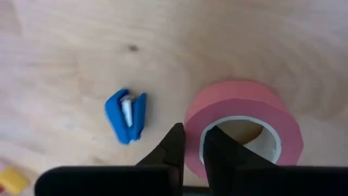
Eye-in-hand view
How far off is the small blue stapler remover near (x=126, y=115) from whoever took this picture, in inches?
Roughly 4.8 in from the viewpoint.

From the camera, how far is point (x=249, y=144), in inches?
The camera is 4.7 in from point (x=249, y=144).

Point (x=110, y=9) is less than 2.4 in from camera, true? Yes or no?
No.

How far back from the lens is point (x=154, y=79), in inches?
I'd say 4.7 in.

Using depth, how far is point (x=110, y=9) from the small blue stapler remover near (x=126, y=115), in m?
It's about 0.067 m.

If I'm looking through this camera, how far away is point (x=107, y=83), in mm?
Maybe 132 mm.

